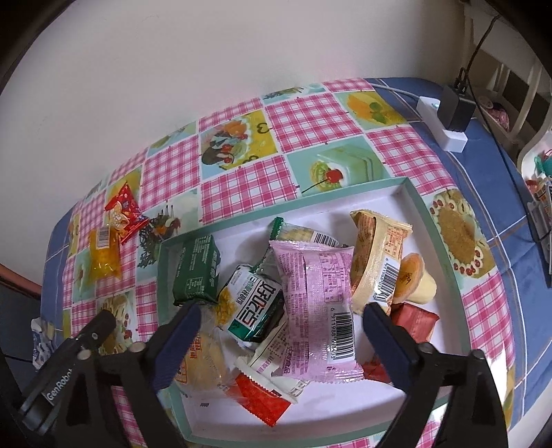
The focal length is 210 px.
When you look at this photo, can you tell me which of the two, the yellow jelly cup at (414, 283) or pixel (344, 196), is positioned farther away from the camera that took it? It's pixel (344, 196).
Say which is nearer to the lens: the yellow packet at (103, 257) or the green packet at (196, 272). The green packet.
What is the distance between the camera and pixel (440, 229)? 18.9 cm.
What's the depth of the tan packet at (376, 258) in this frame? Depth: 15.3 cm.
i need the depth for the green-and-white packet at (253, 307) 17.6 cm, roughly.
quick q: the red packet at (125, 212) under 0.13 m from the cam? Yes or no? No.
